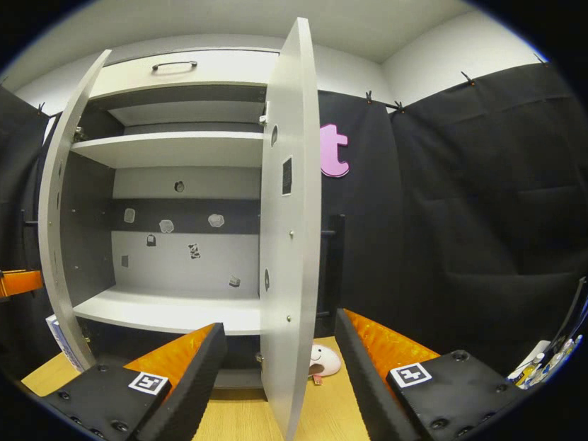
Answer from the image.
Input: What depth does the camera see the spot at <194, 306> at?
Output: about 0.516 m
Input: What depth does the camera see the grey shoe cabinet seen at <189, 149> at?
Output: about 0.469 m
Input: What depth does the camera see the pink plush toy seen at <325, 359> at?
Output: about 0.571 m
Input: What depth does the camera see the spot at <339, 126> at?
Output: about 0.931 m
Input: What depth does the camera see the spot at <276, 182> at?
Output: about 0.290 m
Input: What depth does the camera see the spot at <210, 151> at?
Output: about 0.497 m
